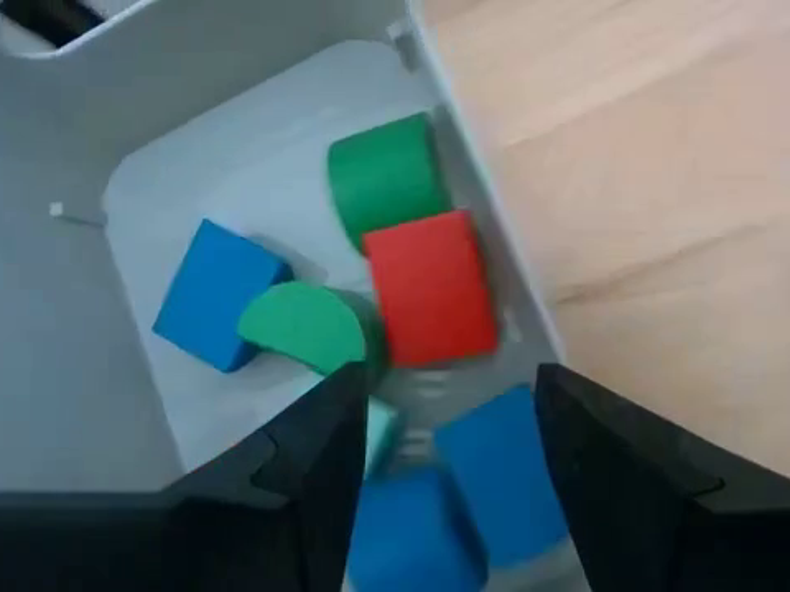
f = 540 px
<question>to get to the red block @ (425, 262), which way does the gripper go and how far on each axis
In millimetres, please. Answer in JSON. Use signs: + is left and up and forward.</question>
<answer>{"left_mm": 4, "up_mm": 17, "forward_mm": 39}</answer>
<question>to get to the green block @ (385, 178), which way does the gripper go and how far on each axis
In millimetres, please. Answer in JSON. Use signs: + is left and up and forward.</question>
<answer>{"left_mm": 15, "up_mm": 37, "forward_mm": 53}</answer>
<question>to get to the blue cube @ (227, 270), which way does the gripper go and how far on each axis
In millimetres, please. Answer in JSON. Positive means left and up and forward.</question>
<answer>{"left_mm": 61, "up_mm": 11, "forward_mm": 53}</answer>
